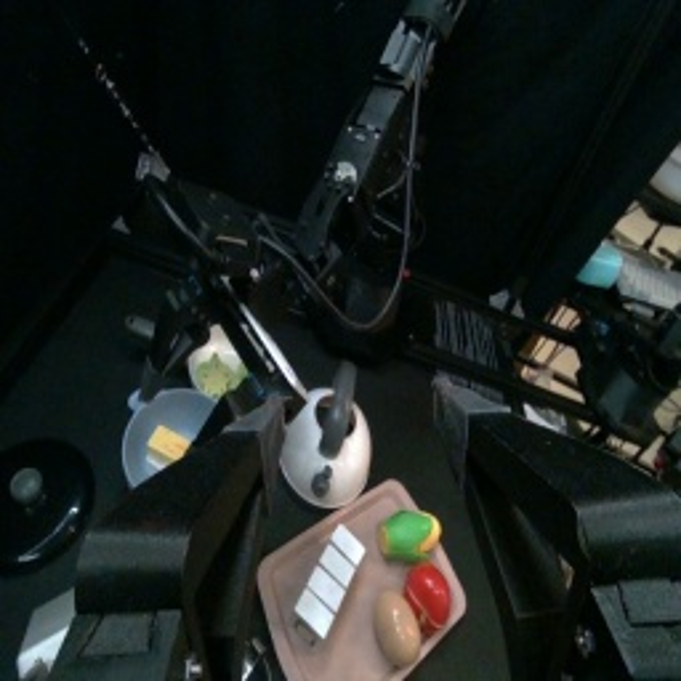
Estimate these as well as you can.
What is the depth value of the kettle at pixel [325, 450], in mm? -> 481mm
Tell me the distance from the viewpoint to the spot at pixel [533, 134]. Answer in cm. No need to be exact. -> 69cm
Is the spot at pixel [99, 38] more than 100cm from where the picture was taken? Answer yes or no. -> No
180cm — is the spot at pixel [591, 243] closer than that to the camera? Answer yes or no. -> Yes
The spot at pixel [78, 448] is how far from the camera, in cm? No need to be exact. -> 47cm
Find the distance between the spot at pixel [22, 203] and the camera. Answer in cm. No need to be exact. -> 50cm
